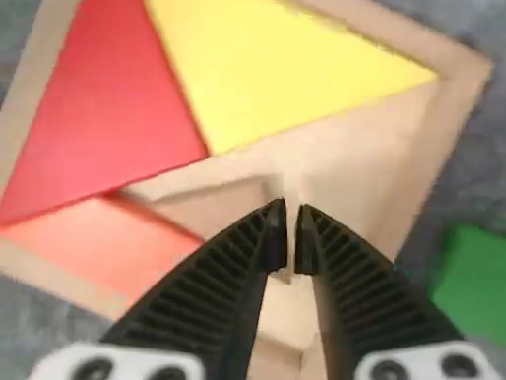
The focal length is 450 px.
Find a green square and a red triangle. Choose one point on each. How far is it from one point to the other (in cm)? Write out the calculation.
Green square: at (489, 285), depth ~ 14.3 cm
Red triangle: at (109, 95), depth ~ 13.1 cm
Gap across the image ~ 13.0 cm
Depth gap = 14.3 - 13.1 = 1.2 cm
Straight-line distance = sqrt(gap across the image**2 + depth gap**2) = sqrt(13.0**2 + 1.2**2) = 13.1 cm
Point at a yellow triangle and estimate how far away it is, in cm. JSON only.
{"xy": [267, 70], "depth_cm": 13.2}
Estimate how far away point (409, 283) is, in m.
0.095
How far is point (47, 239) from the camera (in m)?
0.136
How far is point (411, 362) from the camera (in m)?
0.074
